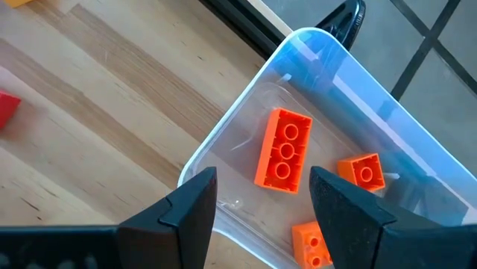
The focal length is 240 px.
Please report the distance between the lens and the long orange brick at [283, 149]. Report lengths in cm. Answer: That's 20.3 centimetres.
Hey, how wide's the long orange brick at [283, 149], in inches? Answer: It's about 1.4 inches across.
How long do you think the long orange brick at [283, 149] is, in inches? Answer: 2.6 inches.
